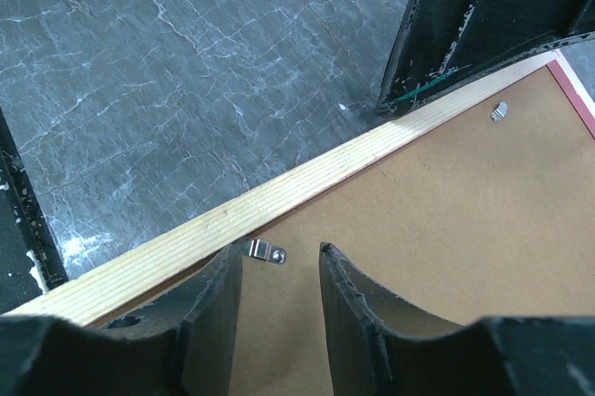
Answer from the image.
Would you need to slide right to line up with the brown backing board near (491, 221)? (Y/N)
Y
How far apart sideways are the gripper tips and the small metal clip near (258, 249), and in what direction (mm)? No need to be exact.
9 millimetres left, approximately.
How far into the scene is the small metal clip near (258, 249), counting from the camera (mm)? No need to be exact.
About 159 millimetres from the camera.
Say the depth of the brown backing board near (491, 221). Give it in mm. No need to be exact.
Approximately 225 millimetres.
